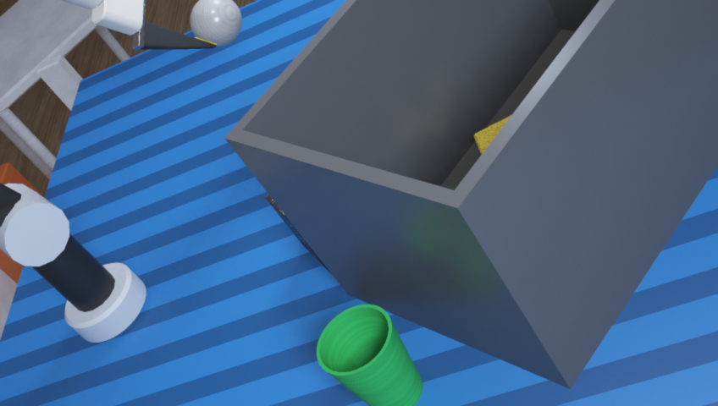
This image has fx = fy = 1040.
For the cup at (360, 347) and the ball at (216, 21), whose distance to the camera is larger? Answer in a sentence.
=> Ranking the cup at (360, 347) and the ball at (216, 21) by depth, the farther comes out as the ball.
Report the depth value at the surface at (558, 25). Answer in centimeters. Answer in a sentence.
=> The camera is separated from the surface at (558, 25) by 110 cm.
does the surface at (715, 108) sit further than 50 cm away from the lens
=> Yes.
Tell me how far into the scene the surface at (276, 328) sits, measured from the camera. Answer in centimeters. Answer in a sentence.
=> Seen from the camera, the surface at (276, 328) lies at a depth of 101 cm.
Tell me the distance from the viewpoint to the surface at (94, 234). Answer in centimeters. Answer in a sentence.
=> Seen from the camera, the surface at (94, 234) lies at a depth of 127 cm.
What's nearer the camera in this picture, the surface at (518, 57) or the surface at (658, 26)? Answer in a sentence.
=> In the depth comparison of the surface at (518, 57) and the surface at (658, 26), the closer one is the surface at (658, 26).
